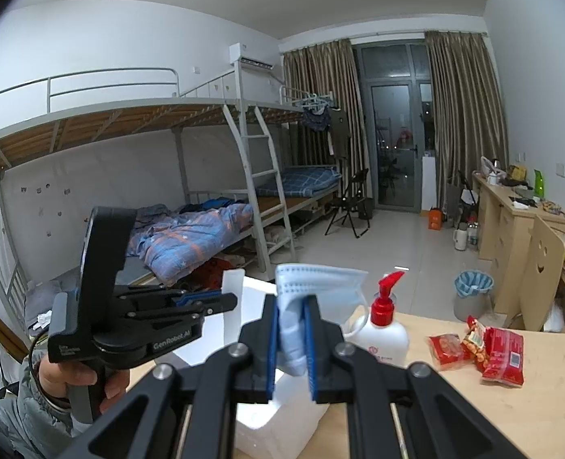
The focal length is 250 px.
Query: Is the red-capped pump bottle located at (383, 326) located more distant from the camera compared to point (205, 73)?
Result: No
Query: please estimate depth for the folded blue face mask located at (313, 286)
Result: About 0.12m
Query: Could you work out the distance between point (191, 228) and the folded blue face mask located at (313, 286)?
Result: About 1.49m
